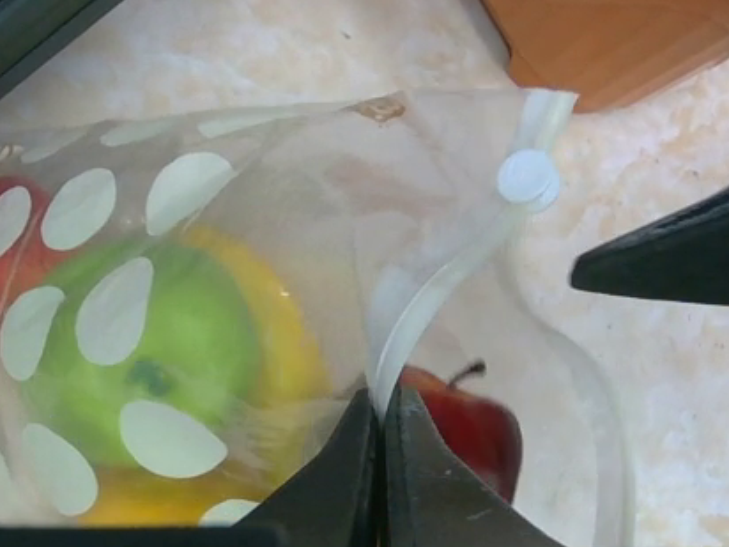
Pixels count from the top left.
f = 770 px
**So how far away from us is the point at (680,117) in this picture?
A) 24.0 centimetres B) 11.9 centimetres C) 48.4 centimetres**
C) 48.4 centimetres

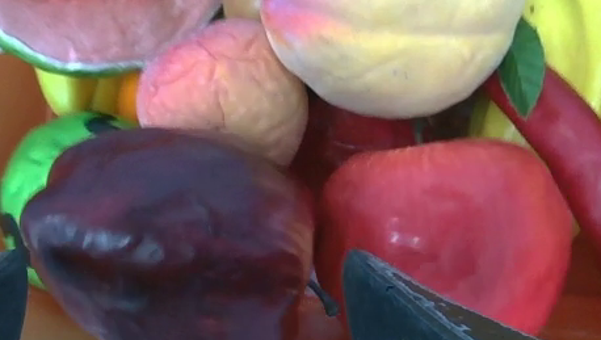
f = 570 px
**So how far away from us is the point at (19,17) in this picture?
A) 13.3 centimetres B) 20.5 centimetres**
B) 20.5 centimetres

